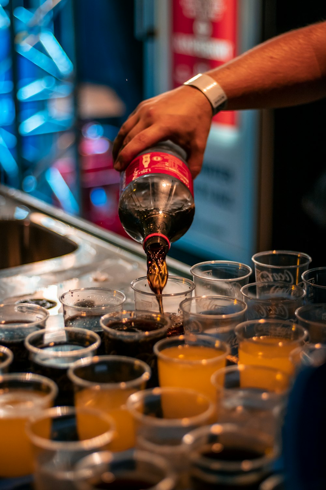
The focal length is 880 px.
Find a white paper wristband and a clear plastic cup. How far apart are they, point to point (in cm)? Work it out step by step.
White paper wristband: pixel (209, 90), depth ≈ 118.4 cm
Clear plastic cup: pixel (168, 422), depth ≈ 71.0 cm
Gap across the image ≈ 35.4 cm
Depth gap = 118.4 - 71.0 = 47.4 cm
Straight-line distance = √(gap across the image² + depth gap²) = √(35.4² + 47.4²) = 59.2 cm
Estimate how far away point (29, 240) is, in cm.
153.7
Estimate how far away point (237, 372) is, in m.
0.79
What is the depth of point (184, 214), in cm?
111.0
